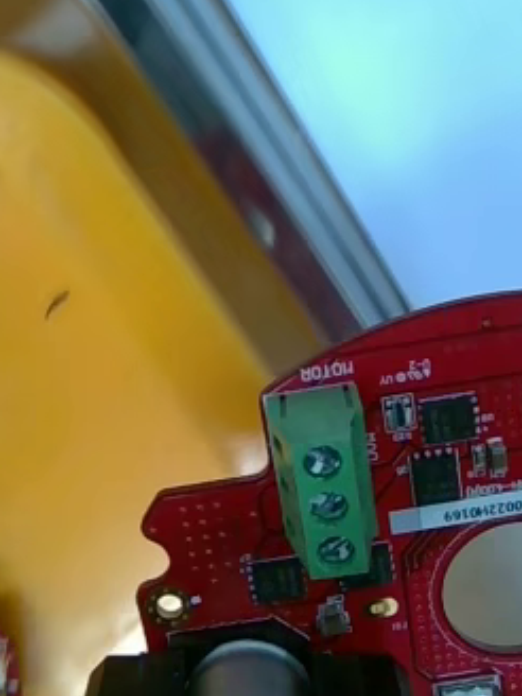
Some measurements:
* **depth reading for pixel <134, 378>:** 21cm
* **pixel <276, 332> ↔ pixel <109, 631> distance:** 10cm
* **pixel <109, 631> vs pixel <306, 49> nearer:** pixel <306, 49>
* **depth reading for pixel <450, 179>:** 20cm
* **camera range to pixel <276, 332>:** 21cm
